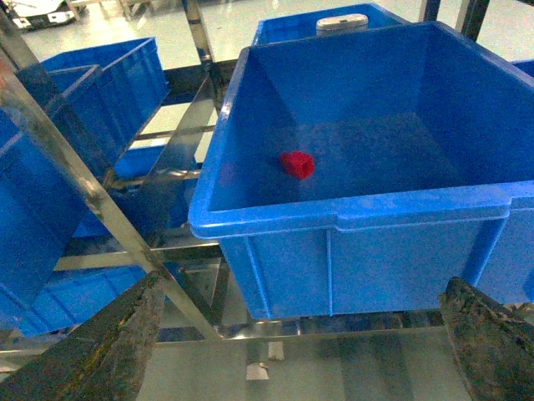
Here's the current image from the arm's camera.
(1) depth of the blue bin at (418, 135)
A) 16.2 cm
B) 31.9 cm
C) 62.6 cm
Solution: C)
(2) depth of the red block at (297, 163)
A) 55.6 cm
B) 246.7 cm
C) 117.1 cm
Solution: A)
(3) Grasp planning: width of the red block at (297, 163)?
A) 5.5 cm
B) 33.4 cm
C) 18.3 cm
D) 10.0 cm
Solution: A)
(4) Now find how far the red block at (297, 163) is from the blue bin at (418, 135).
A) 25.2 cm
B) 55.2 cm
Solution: A)
